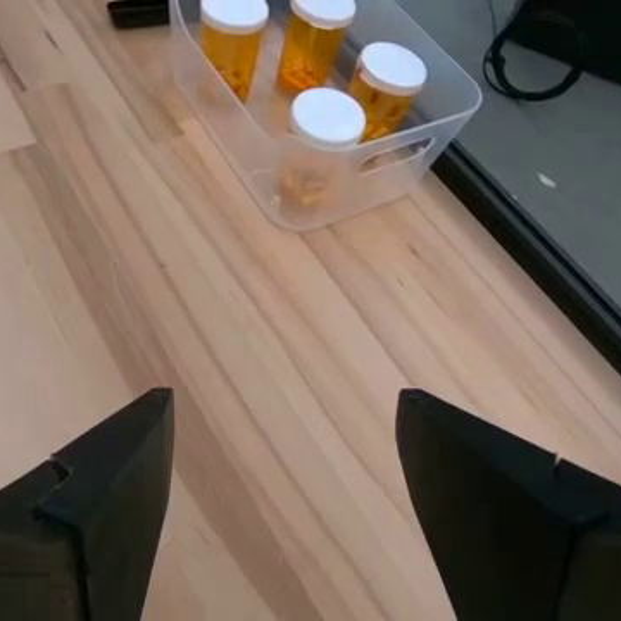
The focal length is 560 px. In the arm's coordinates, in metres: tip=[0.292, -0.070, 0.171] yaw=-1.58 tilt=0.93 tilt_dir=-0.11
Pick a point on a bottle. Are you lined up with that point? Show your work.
Bottle: at (390, 71)
Going straight down, the gripper lands at: (217, 561)
Error right in the picture ≈ 0.100 m
Error up in the picture ≈ 0.284 m
Picture right, in the arm's axes = (cos(yaw), sin(yaw)) = (cos(-1.58), sin(-1.58)) = (-0.009, -1.000)
Picture up, in the arm's axes = (-sin(yaw), cos(yaw)) = (1.000, -0.009)
Move = error right · picture right + error up · picture up = 0.100 · (-0.009, -1.000) + 0.284 · (1.000, -0.009) = (0.283, -0.103) m
Target = tip + move = (0.292, -0.070) + (0.283, -0.103) = (0.575, -0.173) m
Distance to move = √(0.283² + (-0.103)²) = 0.301 m
Lined up (within 0.02 m)? 0.301 ≥ 0.02, so no
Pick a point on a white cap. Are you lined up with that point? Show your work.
White cap: at (330, 118)
Going straight down, the gripper lands at: (217, 561)
Error right in the picture ≈ 0.054 m
Error up in the picture ≈ 0.227 m
Picture right, in the arm's axes = (cos(yaw), sin(yaw)) = (cos(-1.58), sin(-1.58)) = (-0.009, -1.000)
Picture up, in the arm's axes = (-sin(yaw), cos(yaw)) = (1.000, -0.009)
Move = error right · picture right + error up · picture up = 0.054 · (-0.009, -1.000) + 0.227 · (1.000, -0.009) = (0.227, -0.056) m
Target = tip + move = (0.292, -0.070) + (0.227, -0.056) = (0.519, -0.126) m
Distance to move = √(0.227² + (-0.056)²) = 0.234 m
Lined up (within 0.02 m)? 0.234 ≥ 0.02, so no
